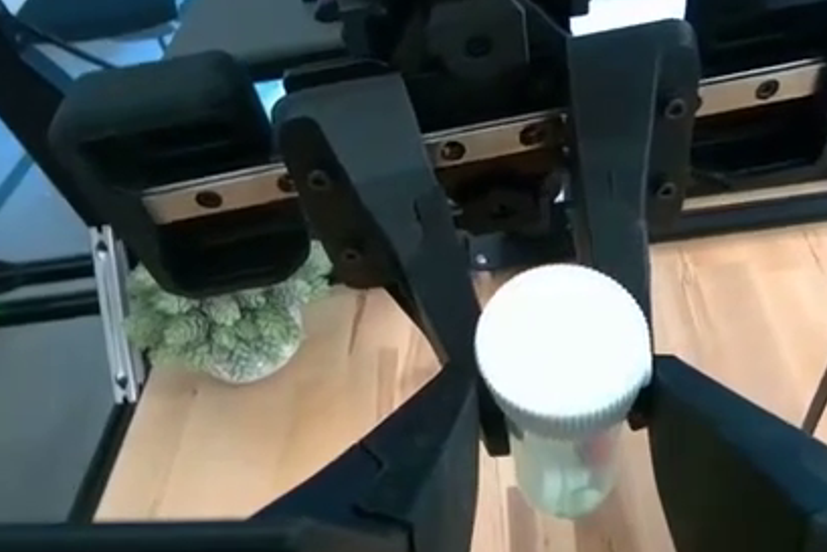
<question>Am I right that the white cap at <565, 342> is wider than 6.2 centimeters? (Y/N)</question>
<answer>N</answer>
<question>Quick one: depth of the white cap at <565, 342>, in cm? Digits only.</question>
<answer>10.1</answer>
